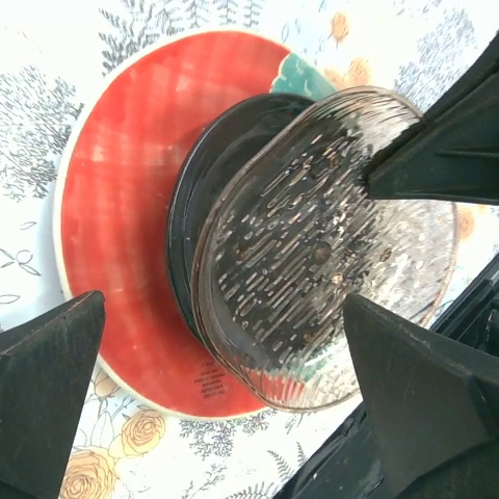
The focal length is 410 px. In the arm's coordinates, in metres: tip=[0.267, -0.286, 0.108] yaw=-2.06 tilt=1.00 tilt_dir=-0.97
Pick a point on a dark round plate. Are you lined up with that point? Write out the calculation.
Dark round plate: pixel (242, 130)
Spot straight below the gripper: (204, 298)
Offset right in the image ≈ 0.038 m
Offset up in the image ≈ 0.076 m
Image right, in the arm's axes = (cos(yaw), sin(yaw)) = (cos(-2.06), sin(-2.06)) = (-0.470, -0.883)
Image up, in the arm's axes = (-sin(yaw), cos(yaw)) = (0.883, -0.470)
Move = offset right × image right + offset up × image up = 0.038 × (-0.470, -0.883) + 0.076 × (0.883, -0.470) = (0.049, -0.069) m
New position = tip + move = (0.267, -0.286) + (0.049, -0.069) = (0.316, -0.355) m
Length of the move = √(0.049² + (-0.069)²) = 0.085 m
Lined up (within 0.02 m)? 0.085 ≥ 0.02, so no
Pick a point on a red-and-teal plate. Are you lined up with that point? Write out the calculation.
Red-and-teal plate: pixel (129, 145)
Spot straight below the gripper: (204, 298)
Offset right in the image ≈ -0.008 m
Offset up in the image ≈ 0.068 m
Image right, in the arm's axes = (cos(yaw), sin(yaw)) = (cos(-2.06), sin(-2.06)) = (-0.470, -0.883)
Image up, in the arm's axes = (-sin(yaw), cos(yaw)) = (0.883, -0.470)
Move = offset right × image right + offset up × image up = -0.008 × (-0.470, -0.883) + 0.068 × (0.883, -0.470) = (0.064, -0.025) m
New position = tip + move = (0.267, -0.286) + (0.064, -0.025) = (0.331, -0.311) m
Length of the move = √(0.064² + (-0.025)²) = 0.069 m
Lined up (within 0.02 m)? 0.069 ≥ 0.02, so no
